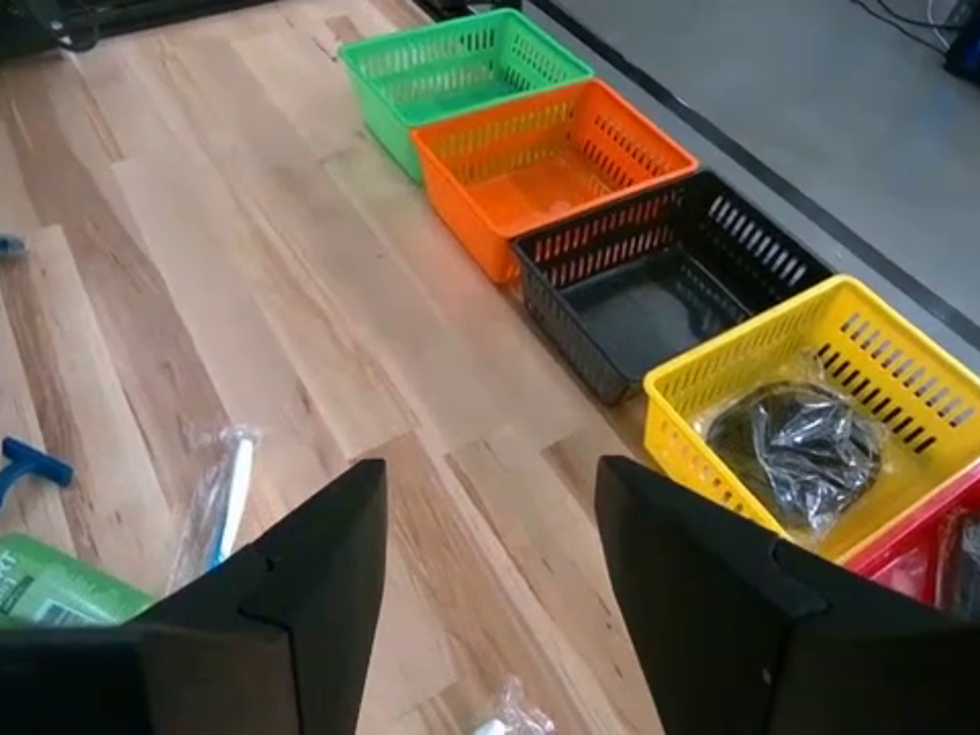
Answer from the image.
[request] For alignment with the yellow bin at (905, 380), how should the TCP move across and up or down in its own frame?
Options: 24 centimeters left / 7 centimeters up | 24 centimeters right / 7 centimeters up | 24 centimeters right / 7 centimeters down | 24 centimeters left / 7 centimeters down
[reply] 24 centimeters right / 7 centimeters down
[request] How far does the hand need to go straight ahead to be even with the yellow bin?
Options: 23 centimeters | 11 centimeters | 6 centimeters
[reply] 23 centimeters
